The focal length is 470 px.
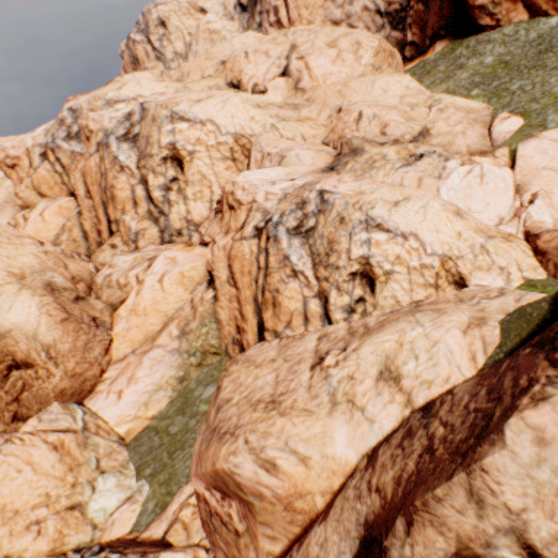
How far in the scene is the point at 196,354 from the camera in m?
28.8

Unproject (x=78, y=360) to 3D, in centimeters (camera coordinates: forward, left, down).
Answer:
(2849, 1065, 414)

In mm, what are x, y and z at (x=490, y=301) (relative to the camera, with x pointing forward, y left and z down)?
(7118, -3370, 355)

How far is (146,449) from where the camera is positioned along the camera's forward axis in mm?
25445

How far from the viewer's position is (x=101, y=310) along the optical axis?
108ft

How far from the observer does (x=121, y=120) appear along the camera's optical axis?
1807 inches

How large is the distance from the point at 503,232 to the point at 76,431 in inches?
918

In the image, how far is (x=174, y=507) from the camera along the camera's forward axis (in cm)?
2026

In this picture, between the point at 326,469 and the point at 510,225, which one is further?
the point at 510,225

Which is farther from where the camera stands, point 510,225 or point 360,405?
point 510,225

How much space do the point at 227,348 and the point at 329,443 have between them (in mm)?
23217

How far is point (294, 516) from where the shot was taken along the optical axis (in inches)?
236

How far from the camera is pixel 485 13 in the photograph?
47.0 metres

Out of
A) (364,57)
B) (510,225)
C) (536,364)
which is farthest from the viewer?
(364,57)

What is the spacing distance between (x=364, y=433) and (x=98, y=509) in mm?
20321

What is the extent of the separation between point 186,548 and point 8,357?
15.5m

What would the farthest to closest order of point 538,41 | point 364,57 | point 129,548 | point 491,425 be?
1. point 364,57
2. point 538,41
3. point 129,548
4. point 491,425

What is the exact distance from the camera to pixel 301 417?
20.0ft

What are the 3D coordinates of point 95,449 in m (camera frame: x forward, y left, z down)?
(25.00, 8.32, 7.75)

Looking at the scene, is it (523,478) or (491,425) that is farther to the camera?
(491,425)

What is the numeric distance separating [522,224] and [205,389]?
19.3m

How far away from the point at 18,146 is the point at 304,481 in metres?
66.2

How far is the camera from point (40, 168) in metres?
58.4
